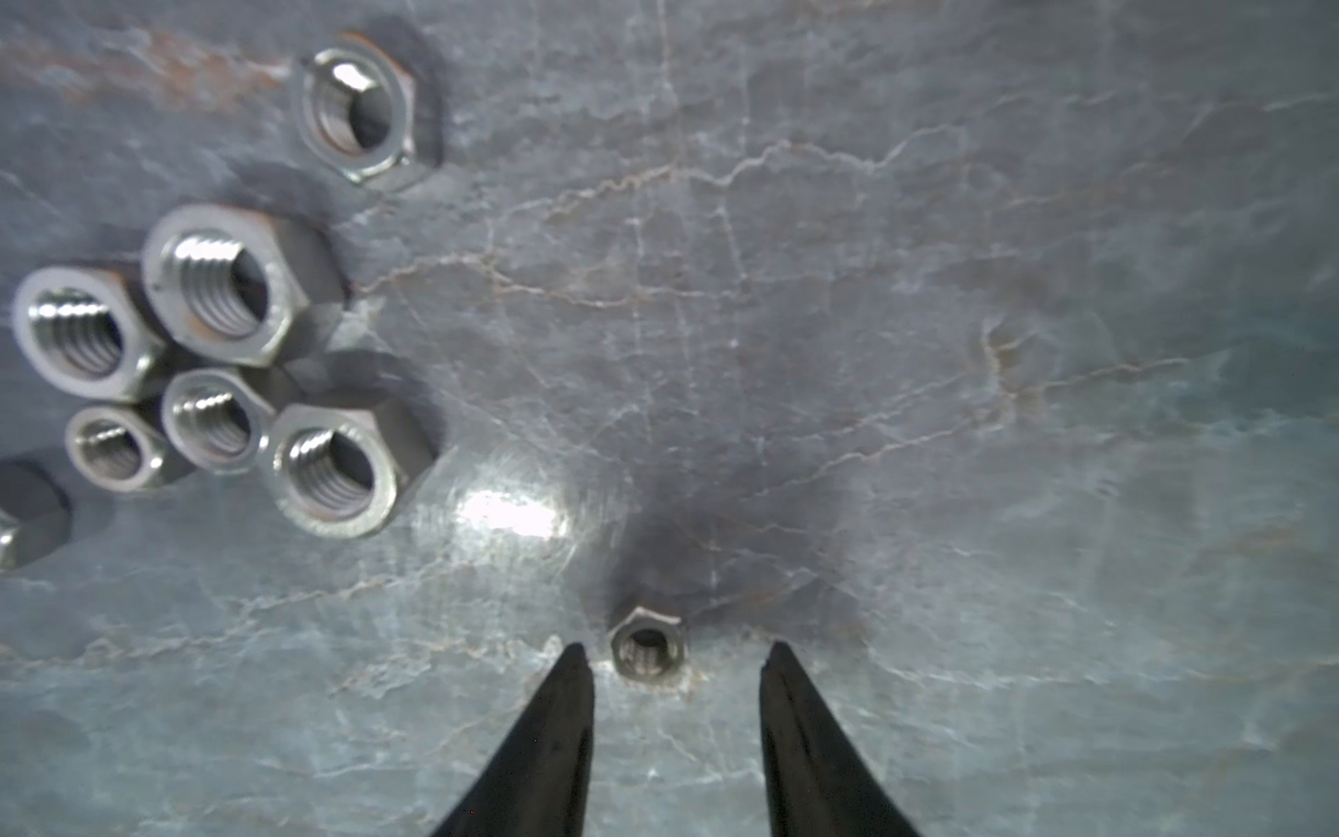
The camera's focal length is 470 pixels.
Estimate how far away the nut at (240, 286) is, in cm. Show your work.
Actual size ≈ 2.5 cm
Opposite edges: (225, 362), (256, 211)
Size in the image = √((256 − 225)² + (362 − 211)²) = 154 px
Distance = focal length × actual size / size in the image = 470 × 2.5 / 154 = 7.6 cm
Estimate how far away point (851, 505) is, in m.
0.10
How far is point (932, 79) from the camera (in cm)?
8.0
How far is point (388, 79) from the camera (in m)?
0.07
